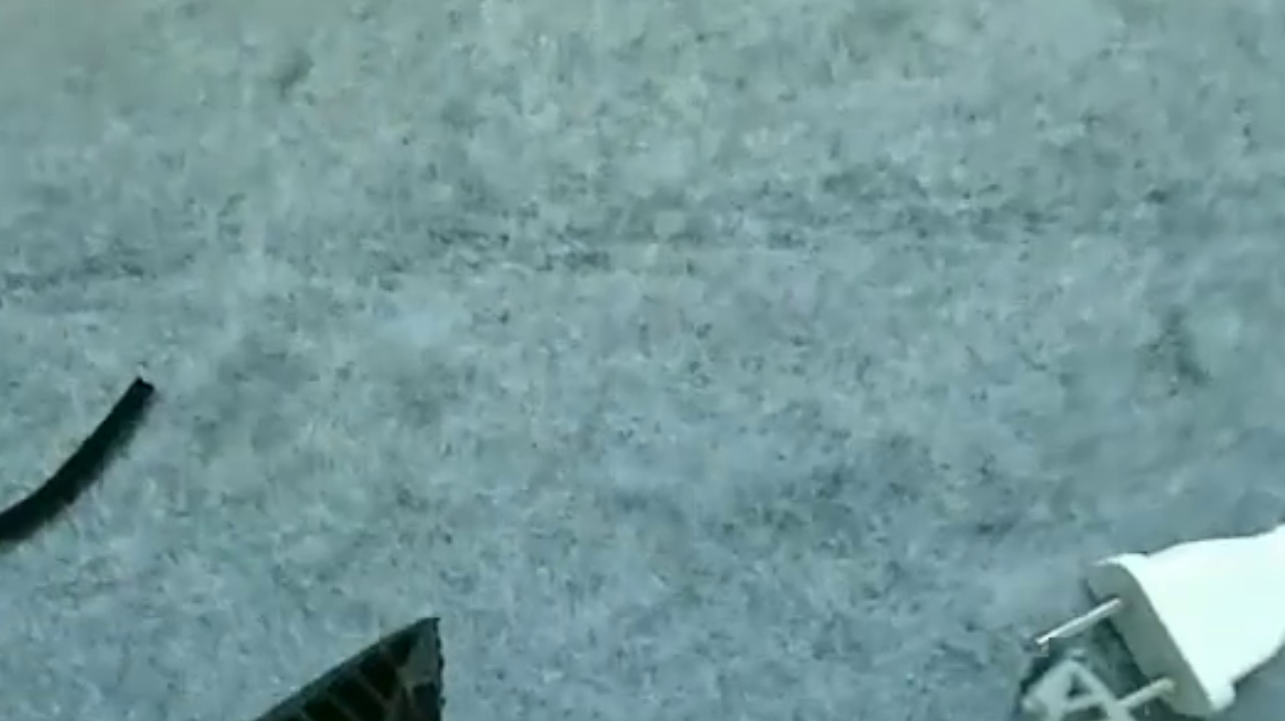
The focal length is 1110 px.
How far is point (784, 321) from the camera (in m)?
0.18
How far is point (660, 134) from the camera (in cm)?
19.2
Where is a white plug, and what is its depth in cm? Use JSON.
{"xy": [1200, 611], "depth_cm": 15.4}
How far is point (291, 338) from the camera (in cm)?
19.7
